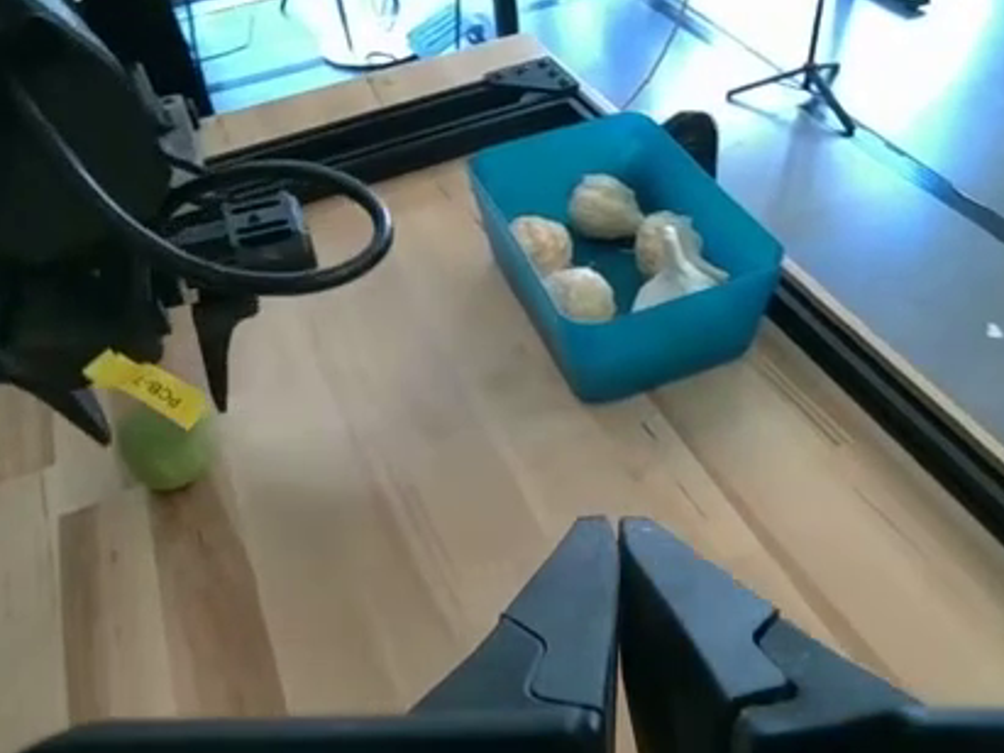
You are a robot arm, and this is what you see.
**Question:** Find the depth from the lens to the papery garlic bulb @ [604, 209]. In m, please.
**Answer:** 0.509 m

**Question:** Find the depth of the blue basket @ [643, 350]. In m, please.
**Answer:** 0.409 m

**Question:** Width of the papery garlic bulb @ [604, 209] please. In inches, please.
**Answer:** 1.7 in

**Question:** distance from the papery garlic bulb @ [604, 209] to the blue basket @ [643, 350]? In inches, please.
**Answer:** 5.6 in

